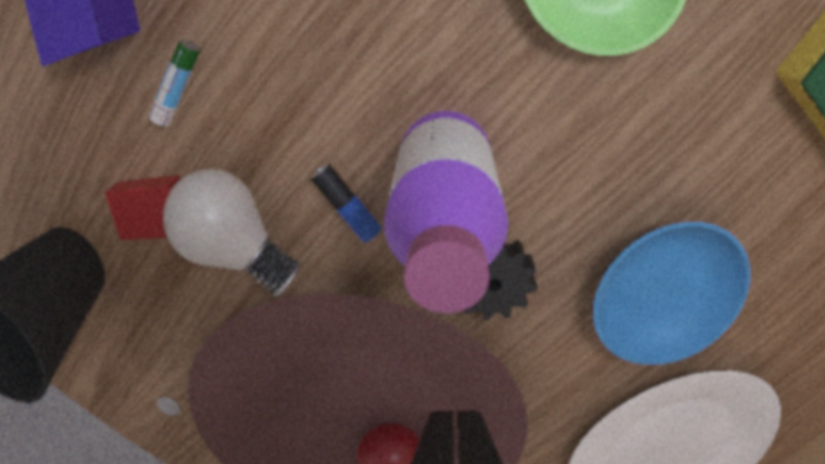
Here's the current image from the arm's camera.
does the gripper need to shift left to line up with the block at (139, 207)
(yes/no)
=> yes
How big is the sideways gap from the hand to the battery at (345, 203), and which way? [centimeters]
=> left: 5.8
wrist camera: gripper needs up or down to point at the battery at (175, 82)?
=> up
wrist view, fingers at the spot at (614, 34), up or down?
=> up
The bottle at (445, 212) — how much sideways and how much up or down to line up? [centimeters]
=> left: 0.2 / up: 1.7
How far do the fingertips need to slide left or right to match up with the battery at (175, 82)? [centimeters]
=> left: 15.2
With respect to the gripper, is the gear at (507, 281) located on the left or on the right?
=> right
